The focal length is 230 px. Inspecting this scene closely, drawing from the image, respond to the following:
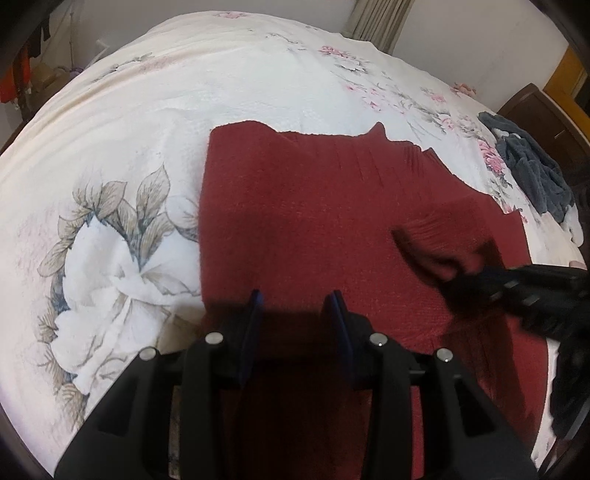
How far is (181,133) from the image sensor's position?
17.8 centimetres

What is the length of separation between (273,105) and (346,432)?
0.340 meters

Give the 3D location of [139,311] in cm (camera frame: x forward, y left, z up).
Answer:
(9.6, 8.4, -3.6)

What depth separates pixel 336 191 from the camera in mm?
181

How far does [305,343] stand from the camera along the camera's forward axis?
0.368ft

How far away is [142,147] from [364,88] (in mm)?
464

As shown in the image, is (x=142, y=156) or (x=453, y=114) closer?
(x=142, y=156)

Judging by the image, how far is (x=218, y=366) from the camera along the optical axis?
6.5 cm

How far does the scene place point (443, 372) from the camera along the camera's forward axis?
2.12 inches

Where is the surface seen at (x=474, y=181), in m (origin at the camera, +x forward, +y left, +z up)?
(0.331, -0.347, 0.122)

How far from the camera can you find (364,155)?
0.774ft

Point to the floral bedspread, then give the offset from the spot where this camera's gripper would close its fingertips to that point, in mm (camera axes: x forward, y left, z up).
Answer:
(148,122), offset (47, 158, 164)

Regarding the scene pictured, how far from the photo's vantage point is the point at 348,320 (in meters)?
0.090

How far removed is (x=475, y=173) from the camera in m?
0.348

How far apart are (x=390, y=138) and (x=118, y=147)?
0.362 meters

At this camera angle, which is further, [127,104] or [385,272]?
[127,104]

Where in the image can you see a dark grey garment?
[531, 166]

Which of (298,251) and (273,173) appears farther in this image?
(273,173)

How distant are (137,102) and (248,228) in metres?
0.256
